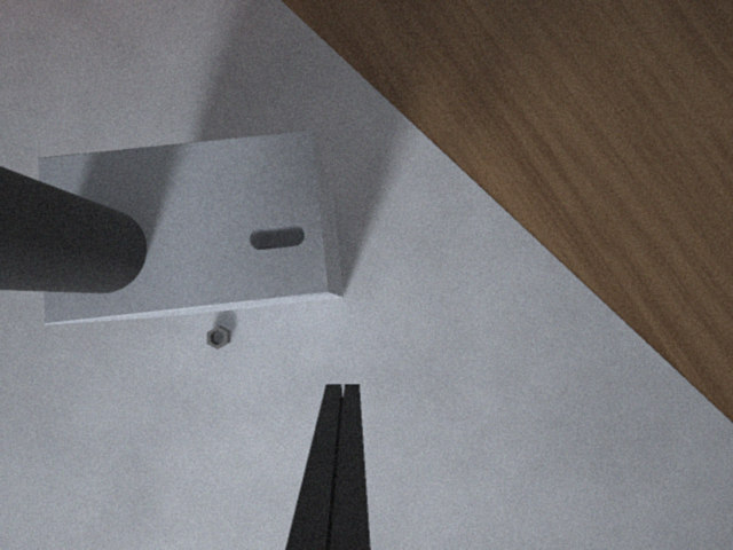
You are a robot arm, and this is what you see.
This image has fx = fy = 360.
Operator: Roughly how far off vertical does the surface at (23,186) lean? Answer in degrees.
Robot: around 1 degree
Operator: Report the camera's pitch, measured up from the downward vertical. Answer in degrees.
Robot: around 5 degrees
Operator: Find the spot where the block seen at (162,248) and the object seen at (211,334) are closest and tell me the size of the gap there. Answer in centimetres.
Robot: around 0.7 cm
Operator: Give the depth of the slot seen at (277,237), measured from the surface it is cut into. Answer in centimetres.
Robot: around 0.9 cm
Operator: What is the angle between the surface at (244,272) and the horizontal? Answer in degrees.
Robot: around 0 degrees
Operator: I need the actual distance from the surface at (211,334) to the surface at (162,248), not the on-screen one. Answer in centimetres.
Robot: around 7.8 cm
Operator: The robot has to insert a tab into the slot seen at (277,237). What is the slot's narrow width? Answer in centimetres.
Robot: around 0.6 cm
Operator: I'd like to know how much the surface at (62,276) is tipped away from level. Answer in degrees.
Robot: around 90 degrees
